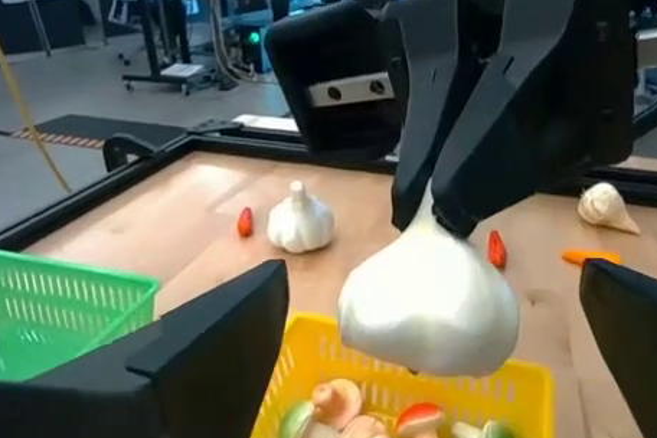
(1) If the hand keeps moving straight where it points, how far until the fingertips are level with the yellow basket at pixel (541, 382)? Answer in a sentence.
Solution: For the fingertips to be even with the yellow basket at pixel (541, 382), the arm must advance 10.0cm.
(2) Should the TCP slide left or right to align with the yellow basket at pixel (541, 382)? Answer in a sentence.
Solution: To center on the yellow basket at pixel (541, 382), the arm must translate right.
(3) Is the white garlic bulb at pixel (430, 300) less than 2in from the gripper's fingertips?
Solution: yep
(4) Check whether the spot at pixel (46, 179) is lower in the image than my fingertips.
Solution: Nope.
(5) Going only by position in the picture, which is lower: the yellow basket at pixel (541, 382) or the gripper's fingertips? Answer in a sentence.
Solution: In the picture, the yellow basket at pixel (541, 382) appears lower than the gripper's fingertips.
